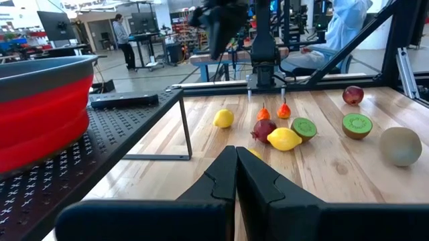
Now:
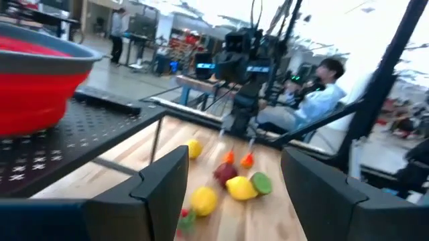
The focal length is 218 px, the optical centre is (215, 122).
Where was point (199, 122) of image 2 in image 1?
[224, 92]
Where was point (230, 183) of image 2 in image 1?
[271, 137]
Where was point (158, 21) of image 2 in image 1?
[154, 11]
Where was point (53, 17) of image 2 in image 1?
[64, 48]
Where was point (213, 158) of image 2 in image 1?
[248, 120]
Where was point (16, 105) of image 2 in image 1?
[40, 127]
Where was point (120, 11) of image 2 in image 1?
[117, 17]
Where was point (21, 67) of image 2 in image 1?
[25, 90]
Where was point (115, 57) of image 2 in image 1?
[130, 63]
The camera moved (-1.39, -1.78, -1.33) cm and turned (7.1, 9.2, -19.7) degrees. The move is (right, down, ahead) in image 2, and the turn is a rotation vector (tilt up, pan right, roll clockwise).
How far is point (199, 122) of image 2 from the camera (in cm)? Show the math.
In image 1: (224, 92)
Lens distortion: small
Corrected for the turn = (224, 92) rotated by (-7.1, -9.2, 19.7) degrees = (195, 117)
Shift in y = 117 − 122 = -5 px, too small to triangulate
Estimated depth ≈ 77.4 cm
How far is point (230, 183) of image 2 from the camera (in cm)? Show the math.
In image 1: (271, 137)
Lens distortion: small
Corrected for the turn = (271, 137) rotated by (-7.1, -9.2, 19.7) degrees = (223, 175)
Shift in y = 175 − 183 = -8 px, too small to triangulate
Estimated depth ≈ 42.6 cm
